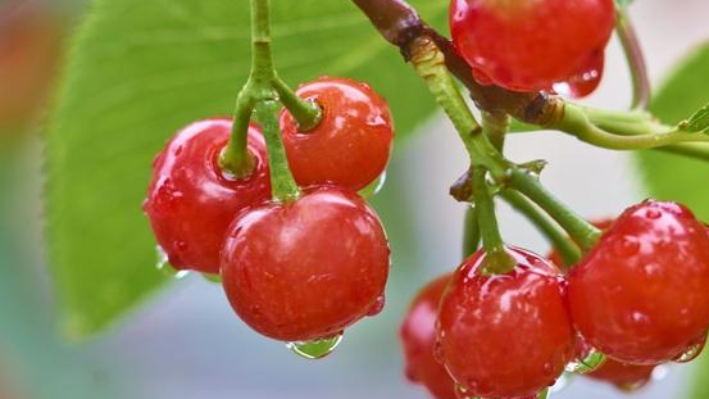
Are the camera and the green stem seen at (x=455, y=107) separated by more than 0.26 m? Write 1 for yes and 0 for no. 0
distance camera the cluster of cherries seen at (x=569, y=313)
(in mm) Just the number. 177
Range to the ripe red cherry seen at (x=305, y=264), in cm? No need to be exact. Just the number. 17
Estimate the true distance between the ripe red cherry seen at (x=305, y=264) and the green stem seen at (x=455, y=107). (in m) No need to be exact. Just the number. 0.02
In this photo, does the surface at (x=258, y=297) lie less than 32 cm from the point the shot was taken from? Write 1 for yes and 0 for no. 1
